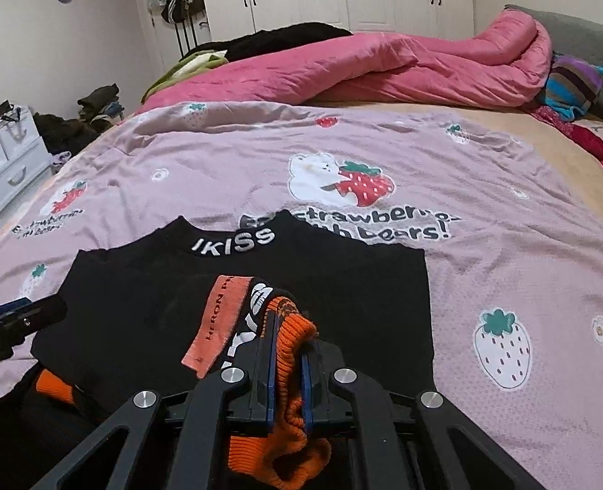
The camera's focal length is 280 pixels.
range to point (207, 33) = 221.1 cm
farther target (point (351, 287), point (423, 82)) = point (423, 82)
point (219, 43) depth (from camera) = 94.5 cm
